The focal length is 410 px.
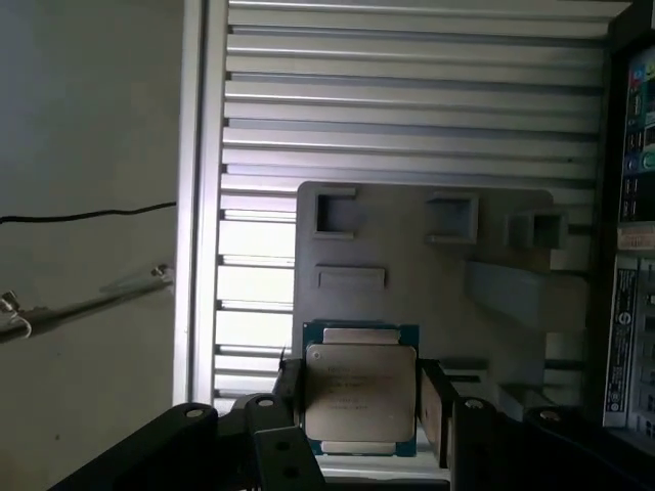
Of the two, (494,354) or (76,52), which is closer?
(494,354)

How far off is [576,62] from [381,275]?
9.66 inches

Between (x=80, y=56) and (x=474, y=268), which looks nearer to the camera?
(x=474, y=268)

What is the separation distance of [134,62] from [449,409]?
1.368 meters

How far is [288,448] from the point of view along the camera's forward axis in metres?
0.094

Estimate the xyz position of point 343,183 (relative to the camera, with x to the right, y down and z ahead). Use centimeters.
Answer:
(1.3, -5.6, 34.2)

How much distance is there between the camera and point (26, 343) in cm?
121.6

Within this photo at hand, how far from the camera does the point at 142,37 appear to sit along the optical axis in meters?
1.181

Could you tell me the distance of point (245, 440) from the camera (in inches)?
4.24

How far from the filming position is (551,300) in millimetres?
204

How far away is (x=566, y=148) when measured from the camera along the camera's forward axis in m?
0.343

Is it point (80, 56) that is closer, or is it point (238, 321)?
point (238, 321)

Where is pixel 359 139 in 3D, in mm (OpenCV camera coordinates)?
(27, -95, 347)

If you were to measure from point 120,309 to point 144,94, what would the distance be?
2.114ft

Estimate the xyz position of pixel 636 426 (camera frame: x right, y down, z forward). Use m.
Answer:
(0.248, 0.141, 0.322)

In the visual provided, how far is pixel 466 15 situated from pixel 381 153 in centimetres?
13.7

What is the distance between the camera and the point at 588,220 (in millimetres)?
345

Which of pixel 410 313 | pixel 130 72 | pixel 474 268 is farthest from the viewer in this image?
pixel 130 72

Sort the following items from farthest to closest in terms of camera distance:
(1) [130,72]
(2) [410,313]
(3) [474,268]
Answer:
1. (1) [130,72]
2. (2) [410,313]
3. (3) [474,268]

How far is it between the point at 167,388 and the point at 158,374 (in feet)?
0.159

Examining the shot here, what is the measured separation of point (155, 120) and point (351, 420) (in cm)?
124.6

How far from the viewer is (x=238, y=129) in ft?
1.143

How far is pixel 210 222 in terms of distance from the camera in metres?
0.351
